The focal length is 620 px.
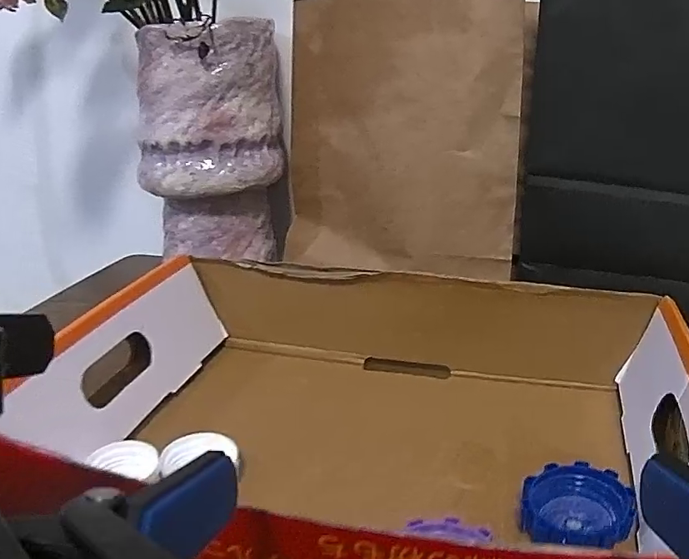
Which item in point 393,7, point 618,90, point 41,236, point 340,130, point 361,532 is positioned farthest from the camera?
point 41,236

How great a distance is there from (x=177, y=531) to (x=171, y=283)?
1.059ft

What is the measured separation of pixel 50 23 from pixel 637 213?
0.69m

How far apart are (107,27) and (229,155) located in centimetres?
29.3

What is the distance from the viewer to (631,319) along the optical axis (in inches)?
14.01

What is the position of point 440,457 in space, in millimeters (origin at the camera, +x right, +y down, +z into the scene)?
(51, 97, 324)

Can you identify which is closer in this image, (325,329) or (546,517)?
(546,517)

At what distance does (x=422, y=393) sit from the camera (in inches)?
15.18

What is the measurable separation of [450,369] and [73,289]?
389 mm

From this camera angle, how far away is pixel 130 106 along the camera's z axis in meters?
0.66

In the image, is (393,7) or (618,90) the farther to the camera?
(393,7)

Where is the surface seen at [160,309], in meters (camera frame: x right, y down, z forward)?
(-0.122, 0.018, 0.396)

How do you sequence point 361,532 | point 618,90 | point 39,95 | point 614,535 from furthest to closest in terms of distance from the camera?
point 39,95
point 618,90
point 614,535
point 361,532

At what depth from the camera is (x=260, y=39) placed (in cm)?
49.0

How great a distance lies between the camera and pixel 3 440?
0.23 m

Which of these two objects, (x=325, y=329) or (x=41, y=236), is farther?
(x=41, y=236)

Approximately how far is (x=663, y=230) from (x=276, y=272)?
0.27 meters

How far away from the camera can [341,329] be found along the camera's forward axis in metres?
0.42

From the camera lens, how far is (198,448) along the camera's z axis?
306 mm

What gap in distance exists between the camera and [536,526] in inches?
9.93

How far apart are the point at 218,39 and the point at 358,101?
12.7 cm

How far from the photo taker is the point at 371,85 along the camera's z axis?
1.597 feet

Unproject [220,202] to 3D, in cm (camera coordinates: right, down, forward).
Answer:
(-10.8, -6.6, 52.8)
